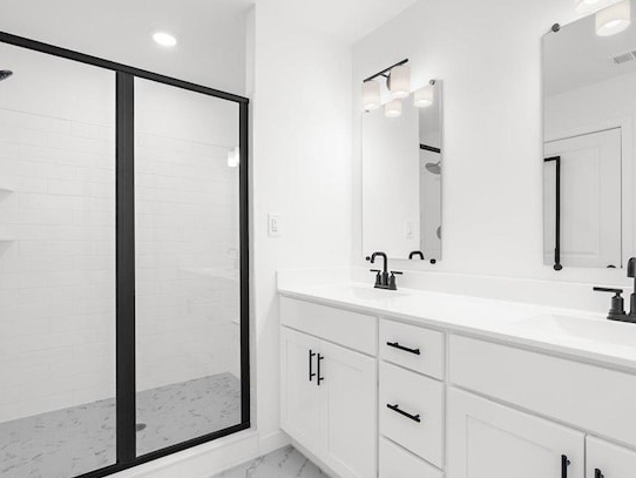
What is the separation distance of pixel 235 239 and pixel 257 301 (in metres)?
0.36

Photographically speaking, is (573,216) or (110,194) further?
(110,194)

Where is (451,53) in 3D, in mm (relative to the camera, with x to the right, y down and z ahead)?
(666, -921, 1855)

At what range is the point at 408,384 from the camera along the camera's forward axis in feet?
4.15

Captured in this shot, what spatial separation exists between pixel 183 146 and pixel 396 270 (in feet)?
4.56

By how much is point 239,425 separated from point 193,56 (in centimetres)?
239

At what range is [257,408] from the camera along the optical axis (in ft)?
6.61

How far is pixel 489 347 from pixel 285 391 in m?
1.27

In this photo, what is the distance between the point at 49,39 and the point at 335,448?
283 cm

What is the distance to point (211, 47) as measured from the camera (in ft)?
8.29

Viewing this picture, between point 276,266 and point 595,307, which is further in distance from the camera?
point 276,266

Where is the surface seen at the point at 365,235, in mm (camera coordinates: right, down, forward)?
(296, -19, 2289)

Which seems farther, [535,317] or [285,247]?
[285,247]

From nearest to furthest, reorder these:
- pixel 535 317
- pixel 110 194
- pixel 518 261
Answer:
pixel 535 317, pixel 518 261, pixel 110 194

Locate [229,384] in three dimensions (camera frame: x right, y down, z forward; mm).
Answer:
(-498, 824, 2104)

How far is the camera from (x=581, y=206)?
4.52 ft

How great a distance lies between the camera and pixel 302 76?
88.2 inches

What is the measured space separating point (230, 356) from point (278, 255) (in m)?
0.63

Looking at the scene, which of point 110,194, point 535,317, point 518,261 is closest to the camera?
point 535,317

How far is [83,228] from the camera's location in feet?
7.07

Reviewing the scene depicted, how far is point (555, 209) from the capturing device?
1435mm

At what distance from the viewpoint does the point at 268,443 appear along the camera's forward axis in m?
2.02

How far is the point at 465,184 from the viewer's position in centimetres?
177
